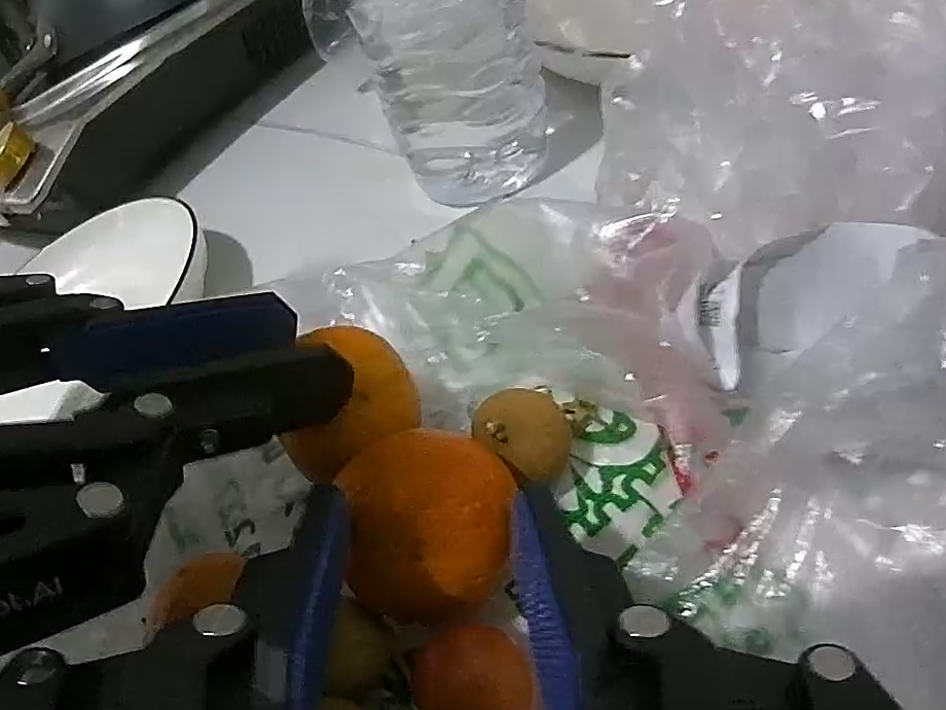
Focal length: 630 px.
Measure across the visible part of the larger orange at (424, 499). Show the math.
Physical size ~ 4.1 cm
Opposite edges: (411, 621), (432, 430)
Size in pixels = sqrt((432 - 411)**2 + (621 - 430)**2) = 192 px
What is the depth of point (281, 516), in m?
0.18
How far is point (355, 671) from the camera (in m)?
0.12
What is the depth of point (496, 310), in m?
0.18
